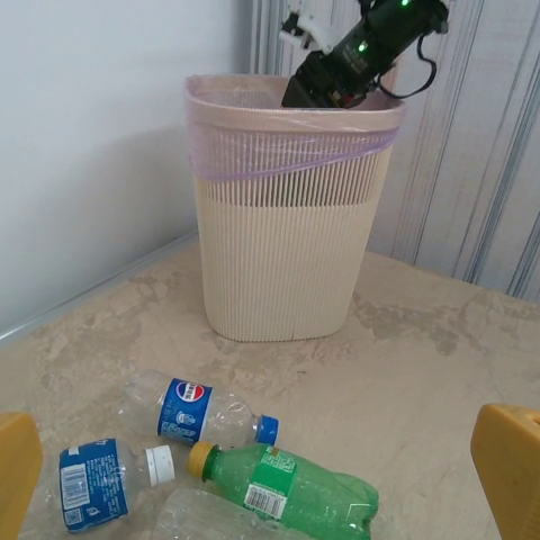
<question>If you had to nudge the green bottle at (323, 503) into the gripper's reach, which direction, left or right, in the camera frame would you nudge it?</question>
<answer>Left.</answer>
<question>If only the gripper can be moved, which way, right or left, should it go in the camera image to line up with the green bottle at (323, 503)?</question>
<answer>Right.</answer>
